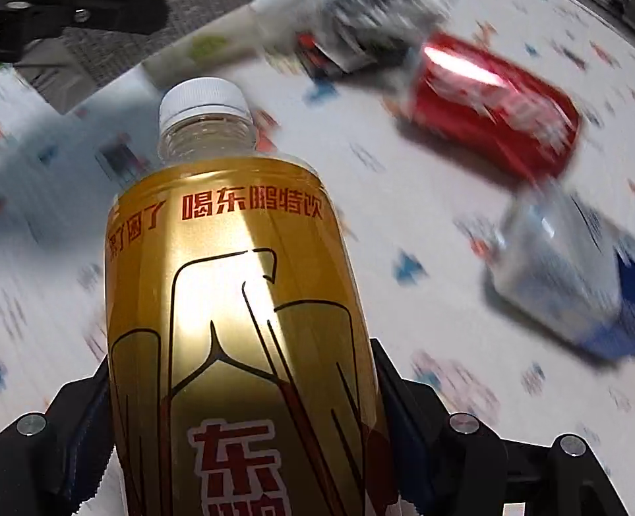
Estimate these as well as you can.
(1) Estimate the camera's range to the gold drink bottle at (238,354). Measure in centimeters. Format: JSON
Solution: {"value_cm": 8.0}
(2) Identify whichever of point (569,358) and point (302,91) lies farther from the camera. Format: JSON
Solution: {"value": "point (302,91)"}
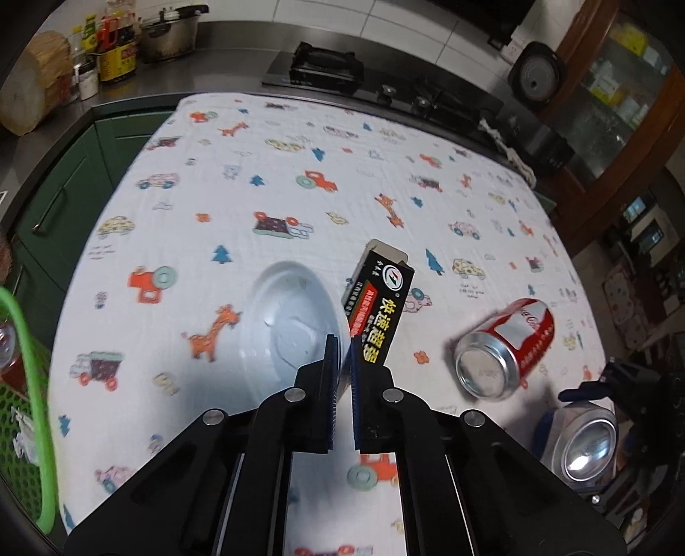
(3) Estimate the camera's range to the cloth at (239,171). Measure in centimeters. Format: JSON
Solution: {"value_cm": 26.2}
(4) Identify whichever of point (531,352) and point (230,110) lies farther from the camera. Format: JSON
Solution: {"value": "point (230,110)"}
